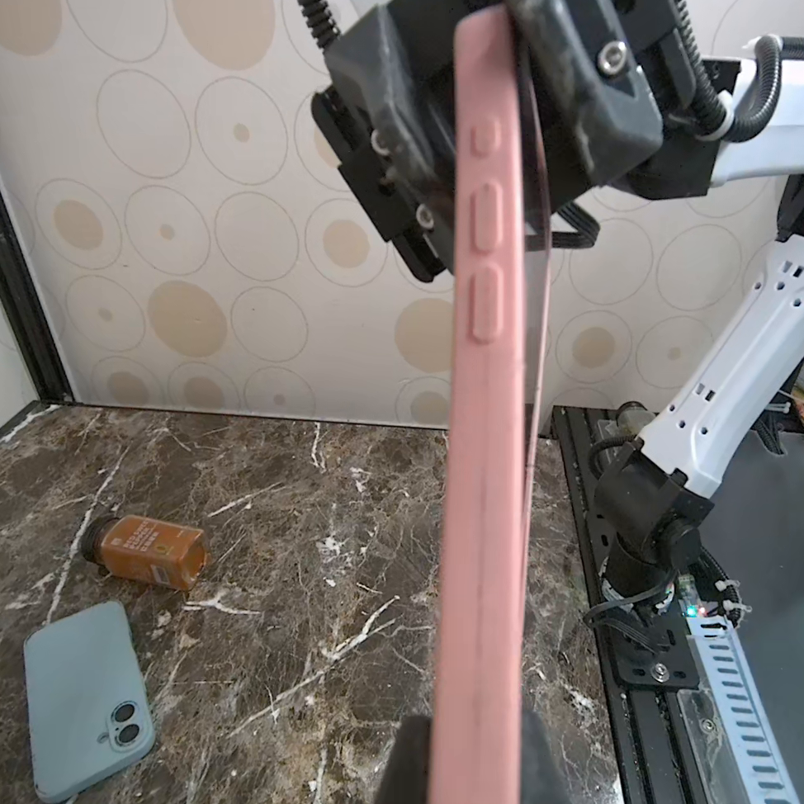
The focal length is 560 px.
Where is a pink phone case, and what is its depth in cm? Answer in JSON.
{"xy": [475, 750], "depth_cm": 6.5}
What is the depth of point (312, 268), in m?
0.715
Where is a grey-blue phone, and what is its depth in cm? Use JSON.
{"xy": [89, 720], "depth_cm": 41.5}
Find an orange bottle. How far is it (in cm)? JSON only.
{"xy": [139, 547], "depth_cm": 50.4}
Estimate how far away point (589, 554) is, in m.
0.587
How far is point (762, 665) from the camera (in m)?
0.492
